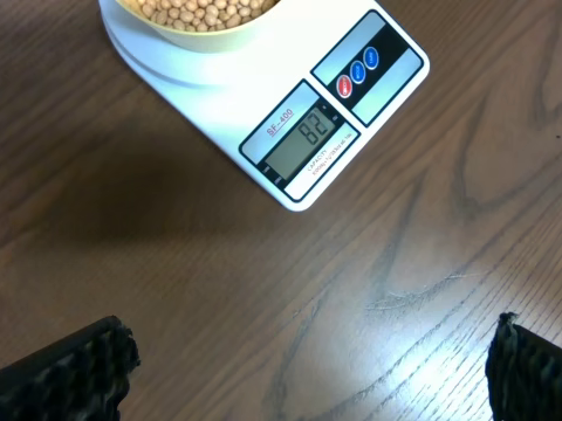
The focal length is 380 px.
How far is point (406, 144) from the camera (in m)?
0.286
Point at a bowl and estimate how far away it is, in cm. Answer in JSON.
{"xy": [226, 40], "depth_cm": 21.6}
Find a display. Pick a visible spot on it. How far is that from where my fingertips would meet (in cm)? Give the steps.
Where the fingertips would meet: at (311, 345), depth ≈ 9.5 cm
Display: at (305, 139), depth ≈ 26.2 cm
Ahead = object depth − fingertip depth = 26.2 − 9.5 = 16.7 cm
Right of the fingertips ≈ -0.6 cm
Down from the fingertips ≈ -8.3 cm
Distance = √(ahead² + right² + down²) = √(16.7² + (-0.6)² + (-8.3)²) = 18.7 cm
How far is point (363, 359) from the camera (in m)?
0.269
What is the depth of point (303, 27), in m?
0.262
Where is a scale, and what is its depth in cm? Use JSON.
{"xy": [289, 99], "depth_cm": 26.0}
